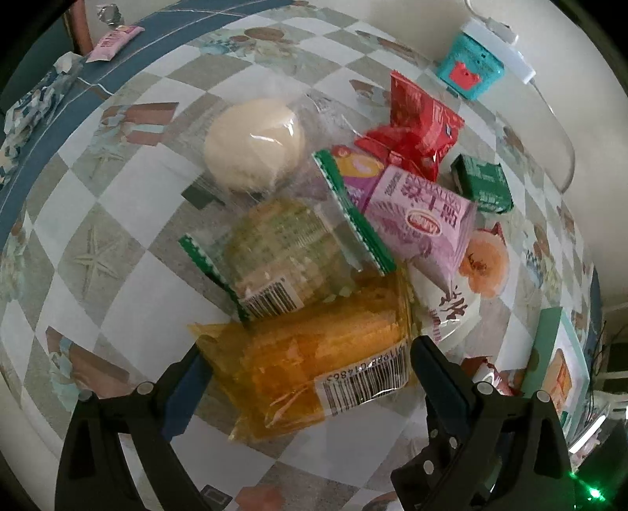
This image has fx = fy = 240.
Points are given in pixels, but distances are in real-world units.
straight-line distance the spot at column 257, row 70 to the spot at column 456, row 260 ... 22.6 cm
the spot at column 189, row 224 z distance from camera ... 12.8 cm
the spot at column 257, row 70 z-depth ... 16.2 cm
foreground pick, the spot at column 376, row 149 vs the spot at column 272, row 225 ... The spot at column 272, row 225
the spot at column 291, row 266 distance from viewpoint ... 10.2 cm
the spot at column 291, row 266 to the spot at column 189, row 224 straight line ... 7.4 cm
